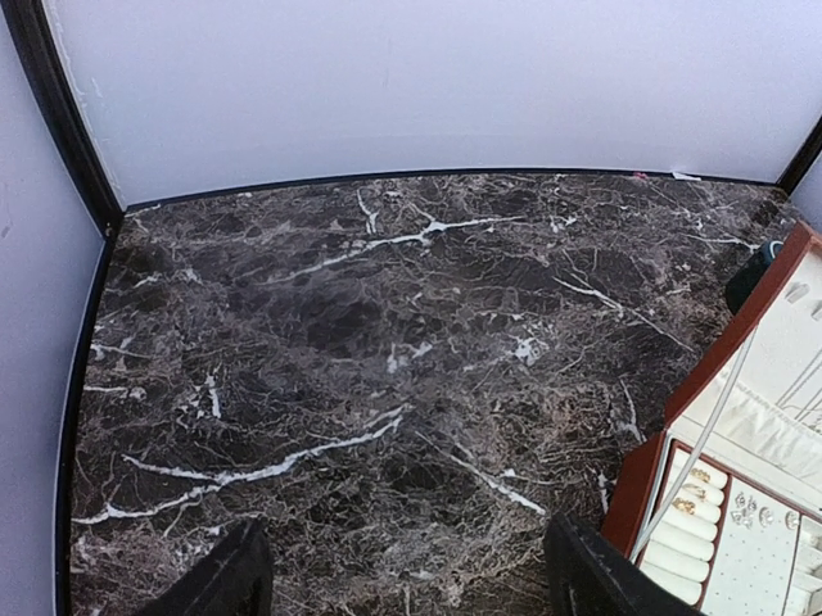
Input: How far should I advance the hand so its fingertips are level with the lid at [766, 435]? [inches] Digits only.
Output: 4.9
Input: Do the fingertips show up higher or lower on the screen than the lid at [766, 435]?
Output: lower
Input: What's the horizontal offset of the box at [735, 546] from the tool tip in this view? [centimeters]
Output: right: 23.2
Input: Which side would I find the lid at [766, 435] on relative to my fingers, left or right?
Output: right
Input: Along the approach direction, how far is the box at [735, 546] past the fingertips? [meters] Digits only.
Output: 0.069
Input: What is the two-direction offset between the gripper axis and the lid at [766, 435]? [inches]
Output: right: 10.9; down: 4.0
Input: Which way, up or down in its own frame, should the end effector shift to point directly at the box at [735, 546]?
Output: down
